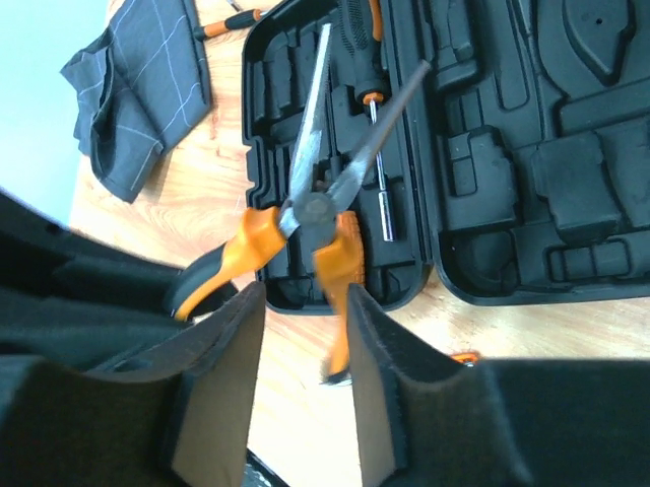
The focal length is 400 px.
<question>If I tell someone to run a cable straight from the camera to one object, which needs less cable, the pliers located at (x=312, y=207) or the black-handled screwdriver located at (x=362, y=25)?
A) the pliers
B) the black-handled screwdriver</question>
<answer>A</answer>
<question>Assuming the black-handled screwdriver located at (x=362, y=25) and the pliers located at (x=312, y=207) were identical in real size, which would cover more pixels, the black-handled screwdriver located at (x=362, y=25) or the pliers located at (x=312, y=207)?
A) the black-handled screwdriver
B) the pliers</question>
<answer>B</answer>
<question>Picture a shutter sliding down over the image from the top. Which gets covered first: the pliers located at (x=312, y=207) or the black-handled screwdriver located at (x=362, y=25)?
A) the pliers
B) the black-handled screwdriver</question>
<answer>B</answer>
